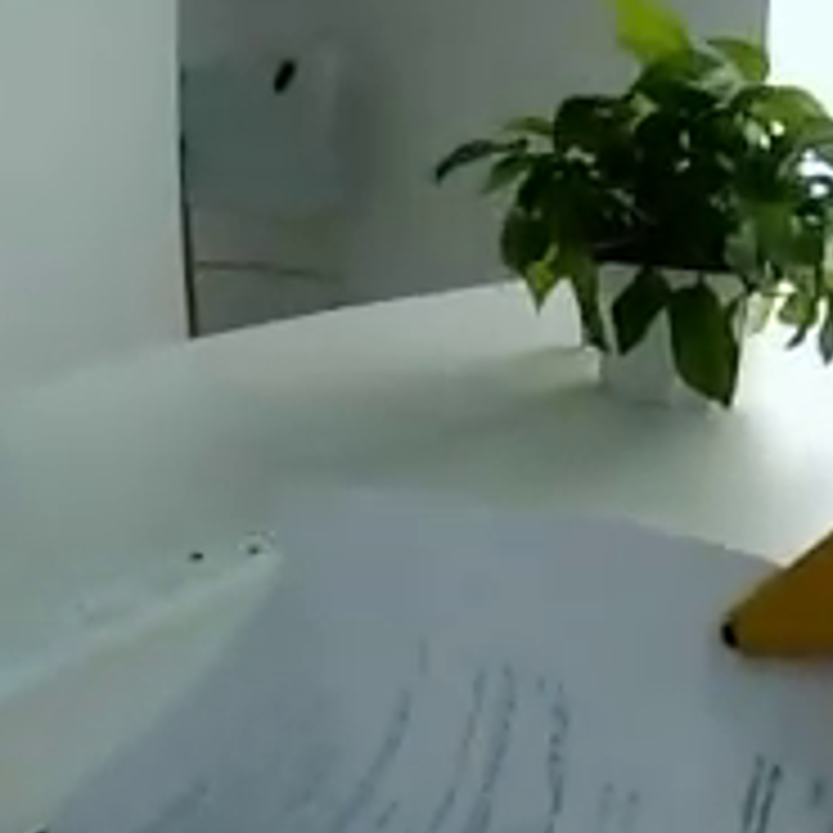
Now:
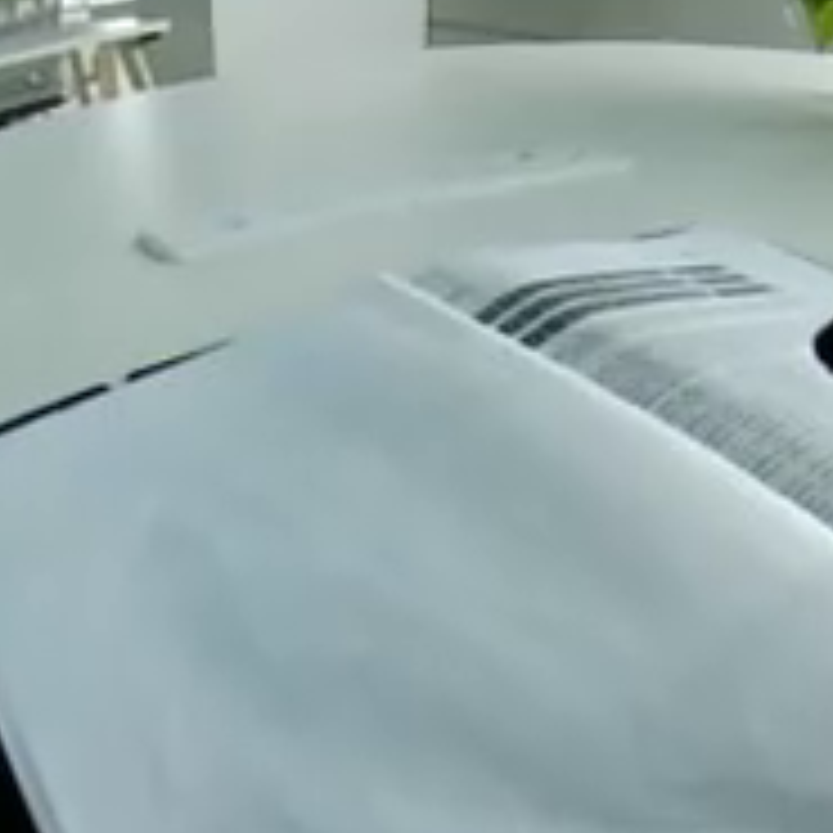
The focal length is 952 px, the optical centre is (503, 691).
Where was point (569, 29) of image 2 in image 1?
[325, 263]
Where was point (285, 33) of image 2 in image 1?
[47, 298]
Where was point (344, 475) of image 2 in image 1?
out of view
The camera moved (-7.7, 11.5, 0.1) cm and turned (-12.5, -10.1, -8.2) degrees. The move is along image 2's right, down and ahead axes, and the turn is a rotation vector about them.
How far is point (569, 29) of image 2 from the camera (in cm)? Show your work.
Same point in image 1: (325, 263)
Lens distortion: too large to triangulate
Estimated depth ≈ 270.6 cm
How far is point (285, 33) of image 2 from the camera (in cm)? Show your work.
Same point in image 1: (47, 298)
Lens distortion: too large to triangulate
Estimated depth ≈ 225.5 cm
